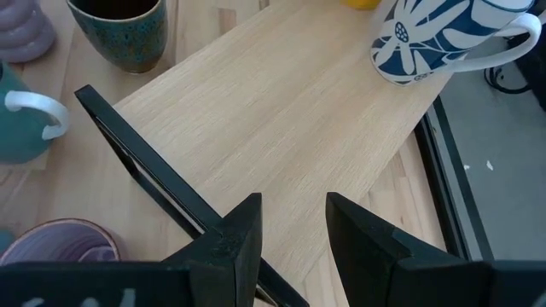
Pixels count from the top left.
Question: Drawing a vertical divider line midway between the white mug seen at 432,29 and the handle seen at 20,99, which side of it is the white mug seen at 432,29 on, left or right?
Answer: right

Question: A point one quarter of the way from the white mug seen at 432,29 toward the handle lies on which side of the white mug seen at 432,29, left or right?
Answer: left

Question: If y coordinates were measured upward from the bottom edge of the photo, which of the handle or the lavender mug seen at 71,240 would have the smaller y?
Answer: the lavender mug

